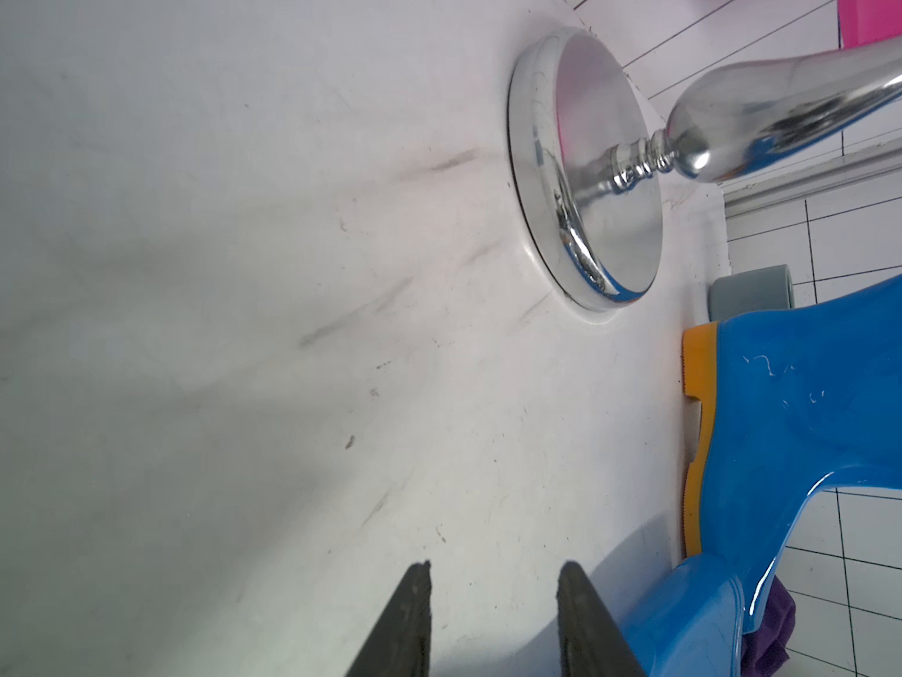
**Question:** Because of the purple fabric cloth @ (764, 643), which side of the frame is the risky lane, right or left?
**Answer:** right

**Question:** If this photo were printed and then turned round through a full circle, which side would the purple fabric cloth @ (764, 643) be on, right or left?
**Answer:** right

